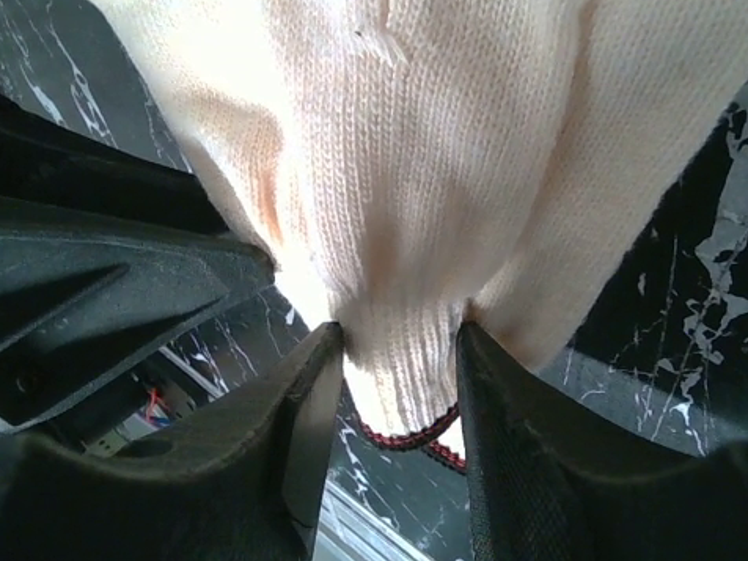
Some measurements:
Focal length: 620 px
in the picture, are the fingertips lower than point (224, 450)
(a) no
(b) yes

a

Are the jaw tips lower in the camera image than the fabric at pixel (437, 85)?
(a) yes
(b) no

a

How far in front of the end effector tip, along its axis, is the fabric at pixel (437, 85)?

0.2 in

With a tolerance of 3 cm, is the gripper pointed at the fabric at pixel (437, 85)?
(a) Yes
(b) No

b

